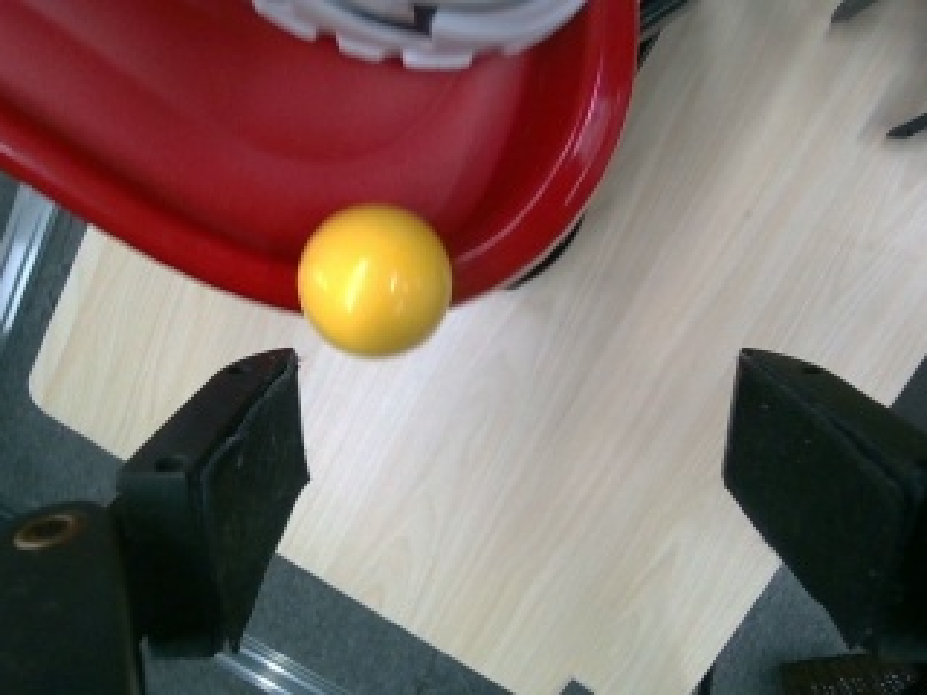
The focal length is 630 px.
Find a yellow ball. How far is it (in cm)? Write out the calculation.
Pixel: (375, 279)
Edge pixels: (375, 204), (375, 357)
Size in the image = 357 - 204 = 153 px
True size ≈ 3.0 cm
Distance from the camera = focal length × true size / size in the image = 630 × 3.0 / 153 = 12.4 cm
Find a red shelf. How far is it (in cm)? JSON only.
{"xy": [126, 131], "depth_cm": 13.2}
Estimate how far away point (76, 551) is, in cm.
6.0
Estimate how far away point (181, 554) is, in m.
0.066
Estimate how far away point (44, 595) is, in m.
0.054
